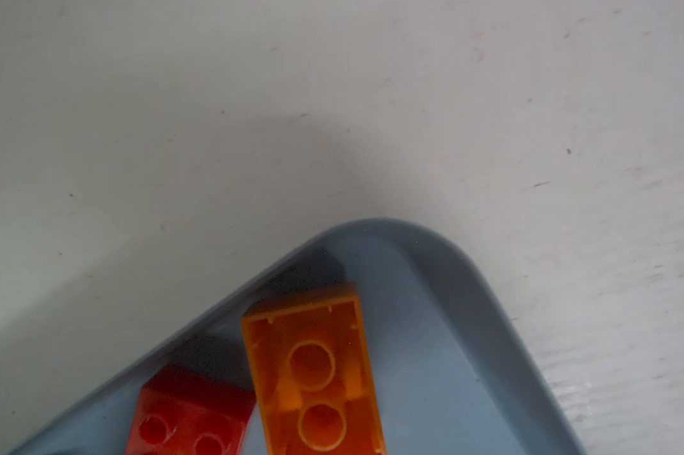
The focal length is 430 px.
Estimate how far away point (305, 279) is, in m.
0.14
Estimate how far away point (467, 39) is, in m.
0.12
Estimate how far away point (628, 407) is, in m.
0.14
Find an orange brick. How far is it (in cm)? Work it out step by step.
Pixel: (303, 333)
Opposite edges: (257, 402), (372, 381)
Span in pixels = √((372 − 257)² + (402 − 381)²) = 117 px
Real span ≈ 3.1 cm
Distance from the camera = focal length × real span / span in pixels = 430 × 3.1 / 117 = 11.4 cm
